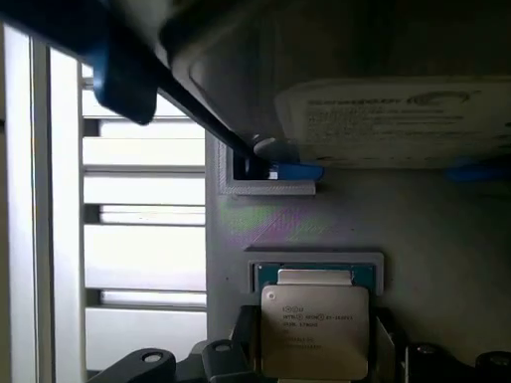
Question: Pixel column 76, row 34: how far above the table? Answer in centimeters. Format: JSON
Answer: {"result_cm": 13.5}

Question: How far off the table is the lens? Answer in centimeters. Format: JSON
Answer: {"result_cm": 16.9}

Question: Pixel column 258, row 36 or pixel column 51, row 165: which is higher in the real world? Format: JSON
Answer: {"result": "pixel column 258, row 36"}

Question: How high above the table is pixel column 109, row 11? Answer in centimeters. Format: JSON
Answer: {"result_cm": 13.5}

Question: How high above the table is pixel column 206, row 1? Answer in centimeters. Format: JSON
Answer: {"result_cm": 13.8}

